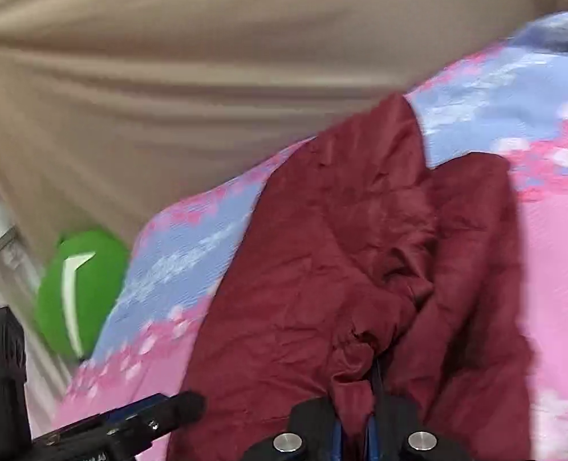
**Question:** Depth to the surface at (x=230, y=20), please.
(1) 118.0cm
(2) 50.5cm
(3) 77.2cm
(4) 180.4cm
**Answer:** 2

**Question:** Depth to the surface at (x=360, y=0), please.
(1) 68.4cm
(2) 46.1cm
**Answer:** 2

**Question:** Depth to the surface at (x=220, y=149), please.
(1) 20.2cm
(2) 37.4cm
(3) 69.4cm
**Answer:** 3

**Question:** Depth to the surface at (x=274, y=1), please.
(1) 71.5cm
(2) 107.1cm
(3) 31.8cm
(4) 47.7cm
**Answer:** 4

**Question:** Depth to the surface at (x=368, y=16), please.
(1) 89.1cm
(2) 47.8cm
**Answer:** 2

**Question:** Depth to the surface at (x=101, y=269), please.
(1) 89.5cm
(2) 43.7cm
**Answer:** 1

